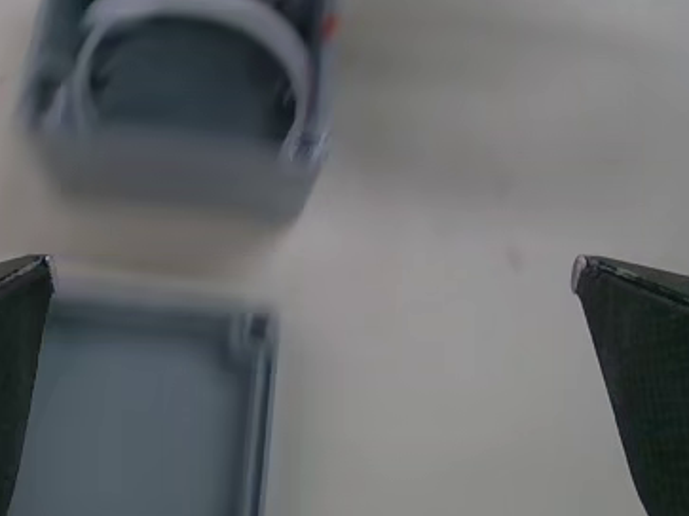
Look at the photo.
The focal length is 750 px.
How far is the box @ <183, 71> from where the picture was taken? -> 0.207 meters
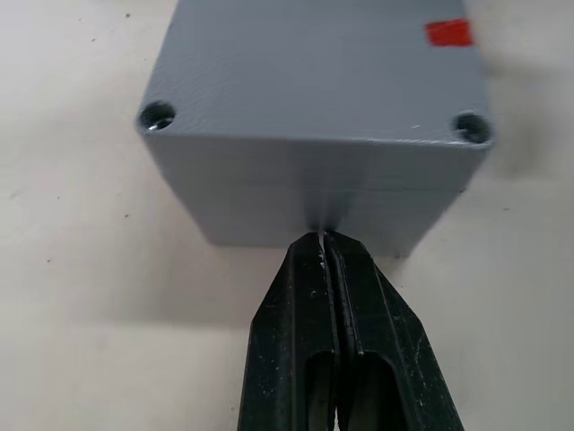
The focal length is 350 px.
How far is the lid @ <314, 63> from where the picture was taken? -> 0.073 meters
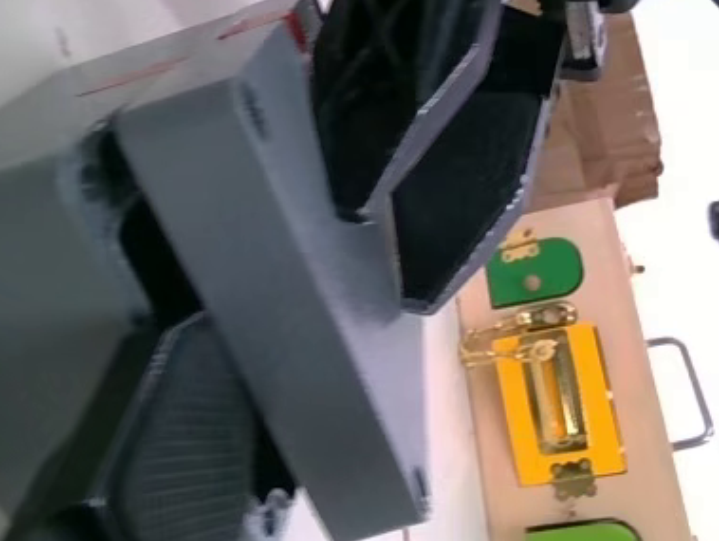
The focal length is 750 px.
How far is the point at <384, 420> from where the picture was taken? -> 0.099 meters
